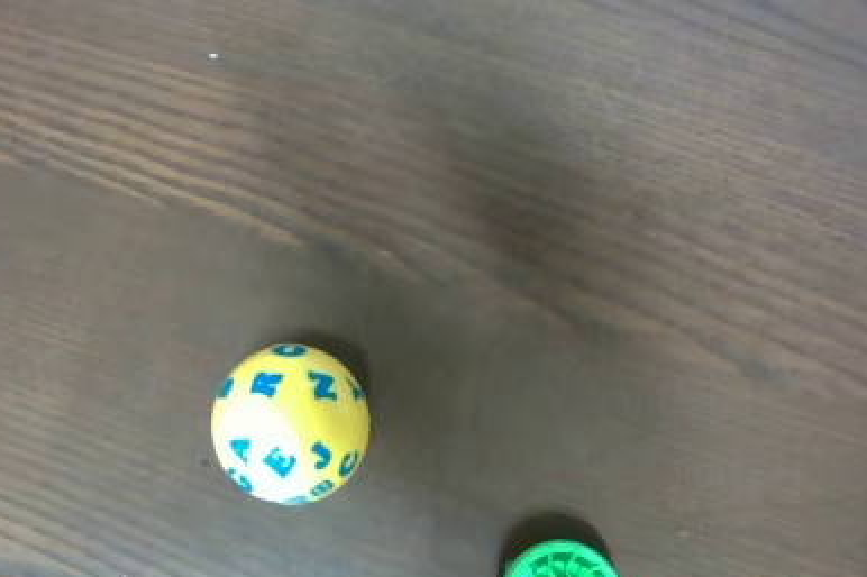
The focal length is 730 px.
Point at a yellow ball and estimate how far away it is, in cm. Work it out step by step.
Location: (290, 405)
Opposite edges: (262, 496), (320, 350)
Span in pixels = sqrt((320 - 262)^2 + (496 - 350)^2) = 157 px
Real span ≈ 6.3 cm
Depth = focal length * real span / span in pixels = 730 * 6.3 / 157 = 29.3 cm
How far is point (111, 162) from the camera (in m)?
0.38
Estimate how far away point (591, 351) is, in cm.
35.5
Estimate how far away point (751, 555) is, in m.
0.33
